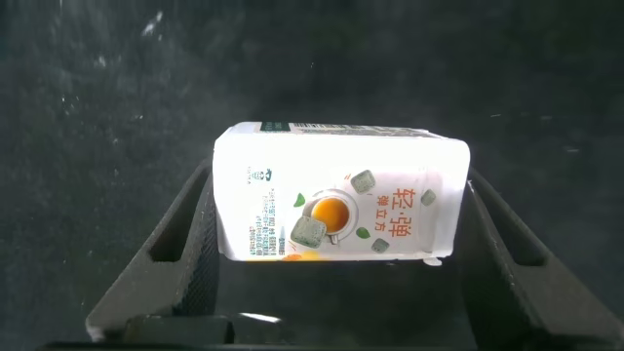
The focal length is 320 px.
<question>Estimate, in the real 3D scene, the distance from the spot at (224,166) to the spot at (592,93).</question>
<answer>They're about 7.0 in apart.</answer>
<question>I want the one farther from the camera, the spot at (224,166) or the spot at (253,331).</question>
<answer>The more distant is the spot at (253,331).</answer>
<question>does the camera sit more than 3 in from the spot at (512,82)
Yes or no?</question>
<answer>yes</answer>
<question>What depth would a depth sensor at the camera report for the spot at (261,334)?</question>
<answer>Around 6.8 in.</answer>
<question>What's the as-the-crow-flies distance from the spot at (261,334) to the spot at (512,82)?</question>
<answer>Just about 7.1 in.</answer>
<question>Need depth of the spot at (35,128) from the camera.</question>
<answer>5.2 in or so.</answer>
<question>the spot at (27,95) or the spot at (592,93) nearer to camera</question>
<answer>The spot at (27,95) is nearer the lens.</answer>
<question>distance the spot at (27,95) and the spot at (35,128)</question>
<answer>About 0.5 in.</answer>
